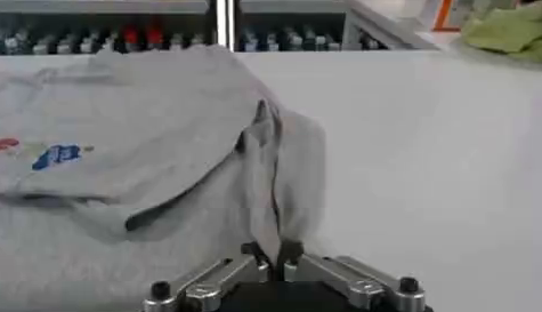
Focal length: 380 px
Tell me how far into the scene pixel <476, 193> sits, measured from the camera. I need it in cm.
29.5cm
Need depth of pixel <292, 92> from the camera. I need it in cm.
44.5cm
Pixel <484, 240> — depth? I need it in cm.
25.2cm
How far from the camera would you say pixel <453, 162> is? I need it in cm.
33.3cm
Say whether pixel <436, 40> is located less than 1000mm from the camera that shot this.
yep
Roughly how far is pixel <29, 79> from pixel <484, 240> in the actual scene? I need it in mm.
475mm
